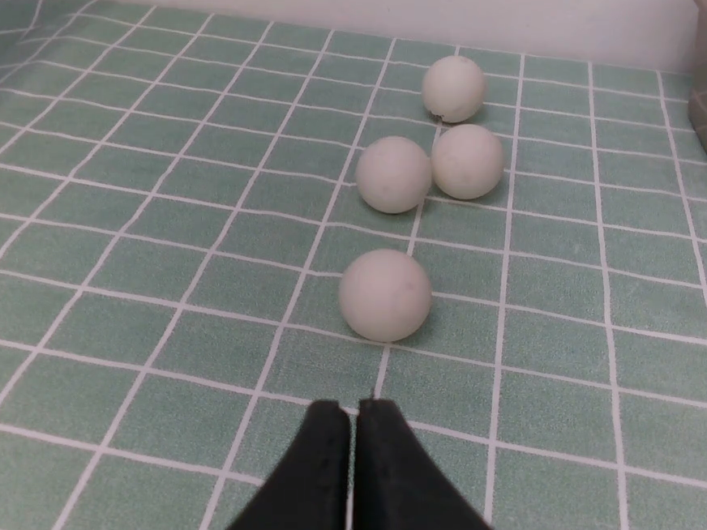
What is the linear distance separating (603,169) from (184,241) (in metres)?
0.251

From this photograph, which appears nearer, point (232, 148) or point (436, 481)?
point (436, 481)

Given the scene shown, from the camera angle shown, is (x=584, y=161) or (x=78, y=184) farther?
(x=584, y=161)

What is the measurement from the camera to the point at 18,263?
35.1cm

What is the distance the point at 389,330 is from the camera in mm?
311

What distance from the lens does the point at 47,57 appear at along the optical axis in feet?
1.669

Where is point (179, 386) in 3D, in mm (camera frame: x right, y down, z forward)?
(-72, 50, 302)

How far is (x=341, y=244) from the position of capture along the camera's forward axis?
1.234ft

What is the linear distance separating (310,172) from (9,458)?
0.731 ft

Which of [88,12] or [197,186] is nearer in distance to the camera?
[197,186]

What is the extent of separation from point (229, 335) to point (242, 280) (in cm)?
3.6

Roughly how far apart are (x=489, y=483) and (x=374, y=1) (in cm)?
39.6

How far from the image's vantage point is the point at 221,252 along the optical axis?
0.366 m

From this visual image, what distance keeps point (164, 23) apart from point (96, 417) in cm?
36.7

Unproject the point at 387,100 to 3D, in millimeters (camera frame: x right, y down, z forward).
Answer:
(22, -110, 491)

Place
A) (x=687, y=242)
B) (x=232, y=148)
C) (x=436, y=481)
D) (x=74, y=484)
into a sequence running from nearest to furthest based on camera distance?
(x=436, y=481), (x=74, y=484), (x=687, y=242), (x=232, y=148)

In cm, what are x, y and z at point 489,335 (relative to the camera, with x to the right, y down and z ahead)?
(6.2, 3.2, 33.5)

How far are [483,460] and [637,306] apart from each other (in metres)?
0.125

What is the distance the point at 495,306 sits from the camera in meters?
0.350

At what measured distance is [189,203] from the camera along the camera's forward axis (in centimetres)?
39.5

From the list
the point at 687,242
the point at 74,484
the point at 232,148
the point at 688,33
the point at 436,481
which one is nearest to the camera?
the point at 436,481

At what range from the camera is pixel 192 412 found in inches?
11.53

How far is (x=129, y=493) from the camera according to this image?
0.265 m
